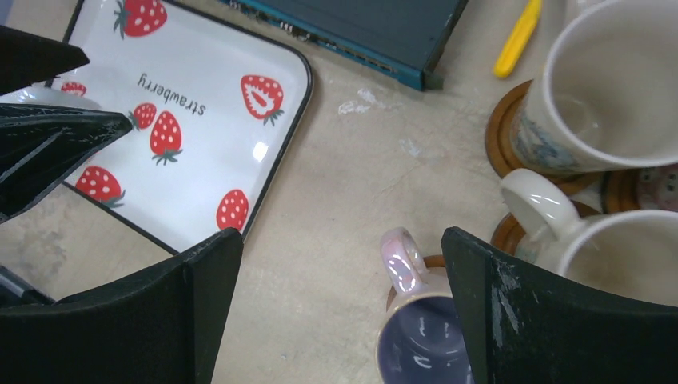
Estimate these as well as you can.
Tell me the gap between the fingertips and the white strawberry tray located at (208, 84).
33.9 cm
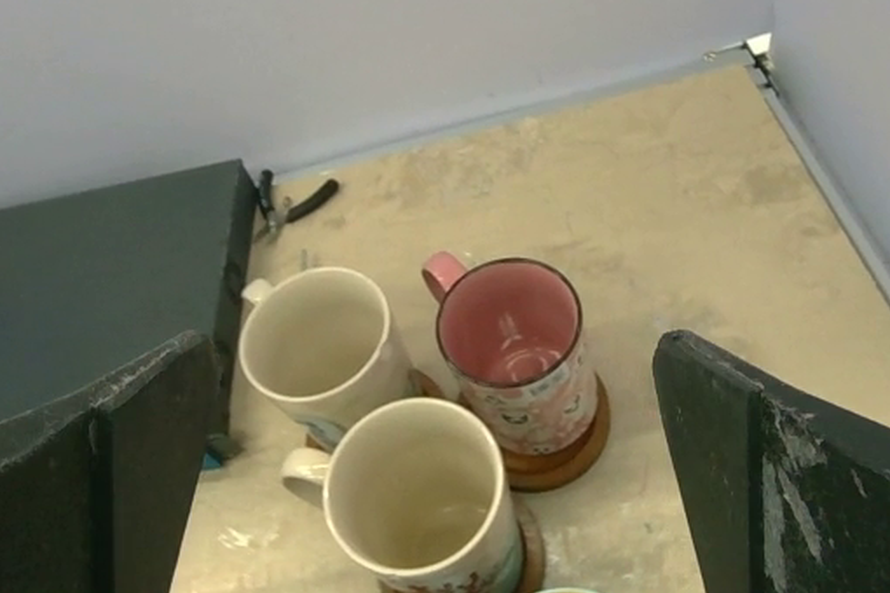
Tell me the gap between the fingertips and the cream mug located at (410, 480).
32.5 cm
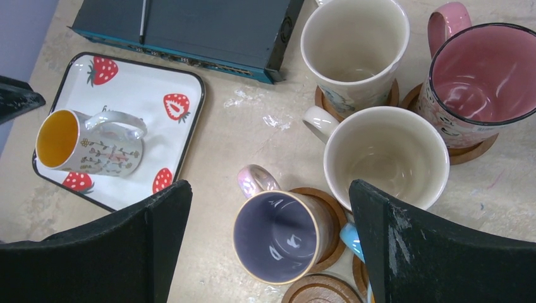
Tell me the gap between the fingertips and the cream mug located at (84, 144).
34.6 cm
